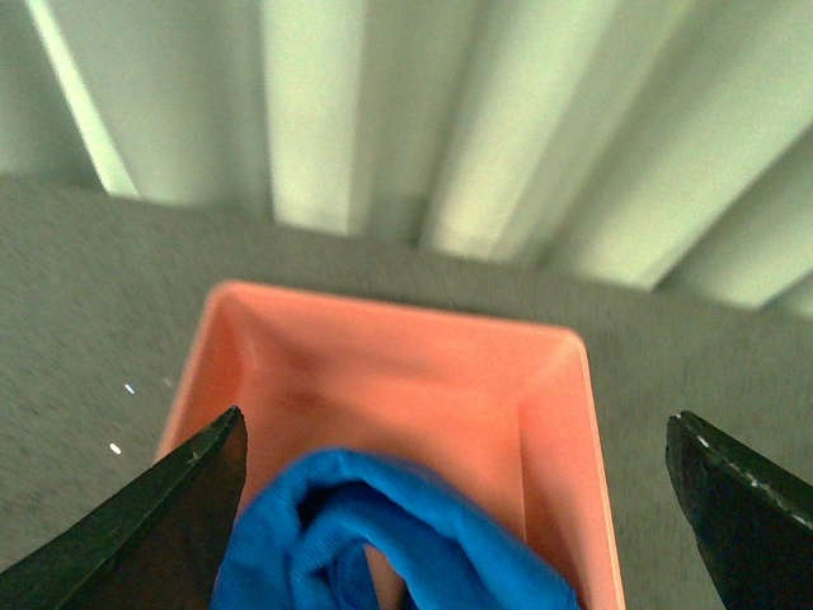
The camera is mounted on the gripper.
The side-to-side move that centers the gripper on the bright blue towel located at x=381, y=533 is 22 millimetres to the left.
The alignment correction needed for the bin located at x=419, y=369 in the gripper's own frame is 1 millimetre to the right and 168 millimetres down.
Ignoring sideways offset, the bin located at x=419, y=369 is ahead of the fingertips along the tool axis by 245 millimetres.
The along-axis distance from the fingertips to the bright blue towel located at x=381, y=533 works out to 96 millimetres.
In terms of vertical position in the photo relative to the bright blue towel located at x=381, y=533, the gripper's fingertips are further up.
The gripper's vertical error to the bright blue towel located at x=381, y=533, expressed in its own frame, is 165 millimetres down.
